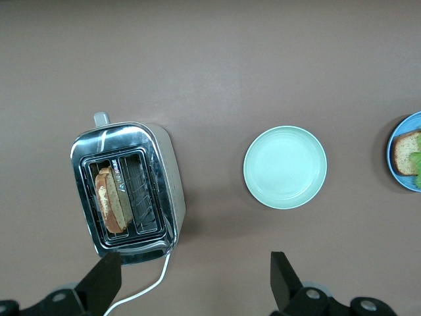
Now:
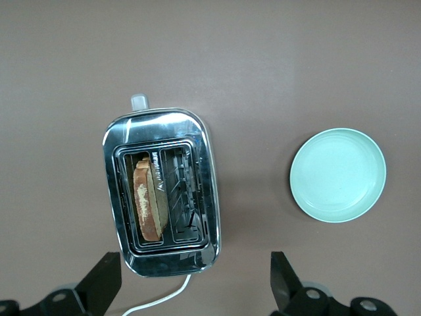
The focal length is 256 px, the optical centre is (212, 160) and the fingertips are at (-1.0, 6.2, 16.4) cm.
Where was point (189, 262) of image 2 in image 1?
[152, 249]
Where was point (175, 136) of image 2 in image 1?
[130, 145]
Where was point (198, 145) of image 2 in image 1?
[149, 151]
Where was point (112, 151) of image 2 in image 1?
[78, 161]
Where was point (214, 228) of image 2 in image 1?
[170, 218]
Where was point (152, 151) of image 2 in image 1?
[112, 159]
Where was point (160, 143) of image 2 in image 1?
[118, 152]
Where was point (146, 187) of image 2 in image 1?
[105, 188]
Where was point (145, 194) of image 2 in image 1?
[105, 194]
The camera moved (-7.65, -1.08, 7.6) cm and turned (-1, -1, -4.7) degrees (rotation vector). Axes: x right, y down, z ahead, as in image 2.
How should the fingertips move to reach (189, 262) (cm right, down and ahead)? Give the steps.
In image 1: (152, 249)
Lens distortion: small
With the camera's turn undone = (152, 249) rotated by (1, 1, 4.7) degrees = (150, 239)
Disparity in x = 150 - 189 = -39 px
Pixels from centre = 150 - 212 = -62 px
Depth = (focal length * move right - pixels from centre * move ahead) / disparity = (256 * (-7.65) - (-62) * 7.6) / (-39) = (-1958.4 - (-471.2)) / (-39) = -1487.2 / (-39) = 38.1 cm
Right of the camera = (x - centre x) * depth / focal length = (189 - 212) * 38.1 / 256 = -3.4 cm
Down from the camera = (y - centre y) * depth / focal length = (262 - 160) * 38.1 / 256 = 15.2 cm
From the fingertips = (right, down, depth) - fingertips = (-3.4, 15.2, 38.1) - (-1.0, 6.2, 16.4) = (-2.4, 9.0, 21.7) cm
Between the fingers? no
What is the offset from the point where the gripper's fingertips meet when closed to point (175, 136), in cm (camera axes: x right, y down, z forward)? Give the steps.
In image 1: (130, 145)
Lens distortion: small
With the camera's turn undone = (130, 145) rotated by (1, 1, 4.7) degrees = (136, 134)
Disparity in x = 136 - 175 = -39 px
Pixels from centre = 136 - 212 = -76 px
Depth = (focal length * move right - pixels from centre * move ahead) / disparity = (256 * (-7.65) - (-76) * 7.6) / (-39) = (-1958.4 - (-577.6)) / (-39) = -1380.8 / (-39) = 35.4 cm
Right of the camera = (x - centre x) * depth / focal length = (175 - 212) * 35.4 / 256 = -5.1 cm
Down from the camera = (y - centre y) * depth / focal length = (136 - 160) * 35.4 / 256 = -3.3 cm
From the fingertips = (right, down, depth) - fingertips = (-5.1, -3.3, 35.4) - (-1.0, 6.2, 16.4) = (-4.1, -9.5, 19.0) cm
Between the fingers? no
